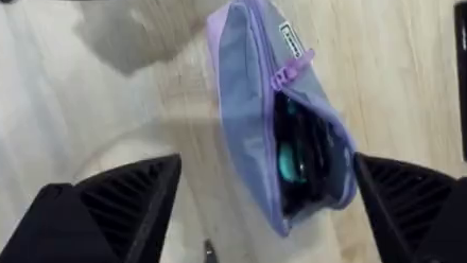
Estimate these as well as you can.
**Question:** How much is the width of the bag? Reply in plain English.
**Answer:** The estimated width of the bag is 0.097 meters.

